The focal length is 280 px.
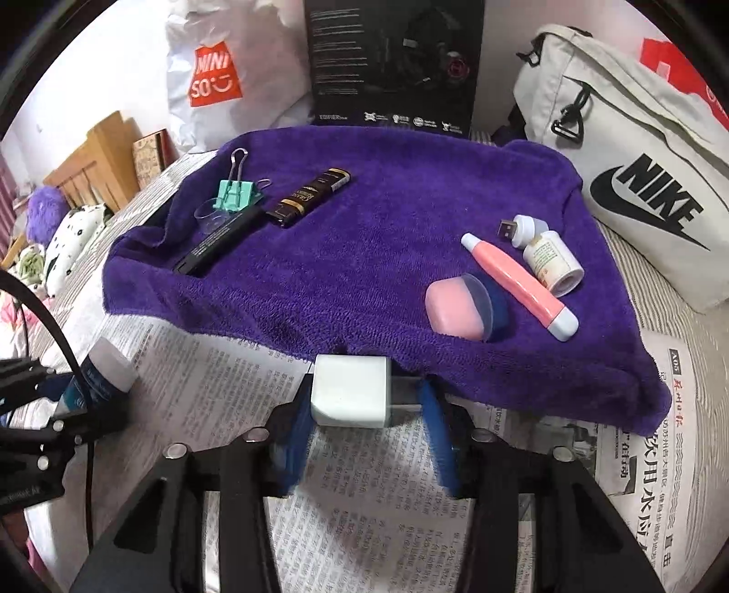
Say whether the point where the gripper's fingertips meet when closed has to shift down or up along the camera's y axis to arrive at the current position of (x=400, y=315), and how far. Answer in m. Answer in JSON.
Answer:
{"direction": "up", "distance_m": 0.033}

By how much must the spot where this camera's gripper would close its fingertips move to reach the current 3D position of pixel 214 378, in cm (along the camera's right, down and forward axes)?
(-8.4, 0.0, 0.0)

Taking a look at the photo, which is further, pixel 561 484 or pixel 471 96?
pixel 471 96

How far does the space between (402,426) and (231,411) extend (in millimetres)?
82

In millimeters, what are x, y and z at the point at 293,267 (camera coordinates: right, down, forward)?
(-47, -25, 164)

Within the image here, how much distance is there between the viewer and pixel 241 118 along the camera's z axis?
0.272 m

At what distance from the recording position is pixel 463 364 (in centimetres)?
9.9

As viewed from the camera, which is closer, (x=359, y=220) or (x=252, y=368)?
(x=252, y=368)

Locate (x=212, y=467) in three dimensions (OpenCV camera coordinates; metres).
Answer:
(-0.047, 0.047, 0.064)

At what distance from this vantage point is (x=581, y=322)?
133mm

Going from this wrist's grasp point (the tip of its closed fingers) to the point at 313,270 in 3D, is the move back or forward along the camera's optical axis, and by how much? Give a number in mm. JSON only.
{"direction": "forward", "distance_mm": 33}

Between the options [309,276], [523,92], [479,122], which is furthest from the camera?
[479,122]

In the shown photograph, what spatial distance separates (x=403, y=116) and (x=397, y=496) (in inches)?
14.71

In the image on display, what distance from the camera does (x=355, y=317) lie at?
104mm

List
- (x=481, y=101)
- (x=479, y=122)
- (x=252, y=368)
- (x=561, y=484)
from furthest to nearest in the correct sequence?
1. (x=479, y=122)
2. (x=481, y=101)
3. (x=252, y=368)
4. (x=561, y=484)

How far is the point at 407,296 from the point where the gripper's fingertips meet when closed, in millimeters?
52

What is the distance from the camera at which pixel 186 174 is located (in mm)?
281

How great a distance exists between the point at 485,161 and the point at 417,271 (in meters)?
0.140

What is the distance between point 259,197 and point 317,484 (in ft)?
0.687

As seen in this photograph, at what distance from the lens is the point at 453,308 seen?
0.124 meters

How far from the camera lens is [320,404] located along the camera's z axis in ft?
0.327

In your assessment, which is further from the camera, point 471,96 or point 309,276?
point 471,96

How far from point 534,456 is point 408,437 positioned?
2.27 inches

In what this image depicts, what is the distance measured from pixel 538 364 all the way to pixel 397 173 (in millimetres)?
199

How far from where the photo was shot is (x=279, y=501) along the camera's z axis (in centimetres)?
9.5

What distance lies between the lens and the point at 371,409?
98 mm

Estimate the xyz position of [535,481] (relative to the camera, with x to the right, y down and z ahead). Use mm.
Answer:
(48, 50, 60)
